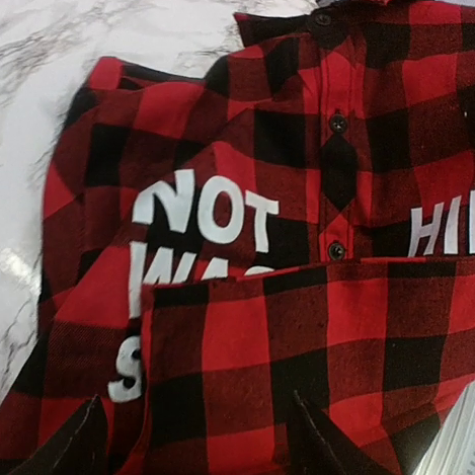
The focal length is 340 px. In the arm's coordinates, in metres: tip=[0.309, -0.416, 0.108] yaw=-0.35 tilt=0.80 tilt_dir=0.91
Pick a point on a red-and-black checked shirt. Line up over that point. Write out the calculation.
Red-and-black checked shirt: at (289, 324)
Where the gripper would land: (152, 389)
Offset right in the picture ≈ 0.078 m
Offset up in the picture ≈ 0.033 m
Picture right, in the arm's axes = (cos(yaw), sin(yaw)) = (cos(-0.35), sin(-0.35)) = (0.939, -0.343)
Picture up, in the arm's axes = (-sin(yaw), cos(yaw)) = (0.343, 0.939)
Move = offset right · picture right + offset up · picture up = 0.078 · (0.939, -0.343) + 0.033 · (0.343, 0.939) = (0.085, 0.004) m
New position = tip + move = (0.309, -0.416) + (0.085, 0.004) = (0.394, -0.412) m
Distance to move = √(0.085² + 0.004²) = 0.085 m
Lined up to begin with (within 0.02 m)? 0.085 ≥ 0.02, so no
